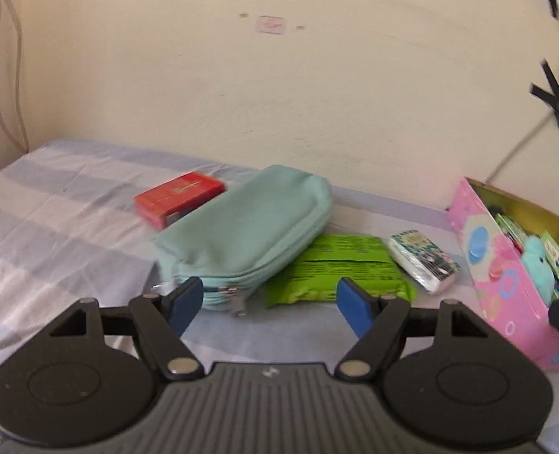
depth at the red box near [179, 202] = 0.28m.
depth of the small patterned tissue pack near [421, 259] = 0.27m.
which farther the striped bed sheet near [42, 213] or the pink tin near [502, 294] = The striped bed sheet.
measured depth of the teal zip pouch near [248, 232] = 0.25m.
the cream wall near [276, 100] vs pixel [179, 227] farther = The cream wall near [276, 100].
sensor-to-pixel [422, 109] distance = 0.35m.
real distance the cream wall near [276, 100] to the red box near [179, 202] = 0.20m.
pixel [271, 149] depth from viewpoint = 0.42m.
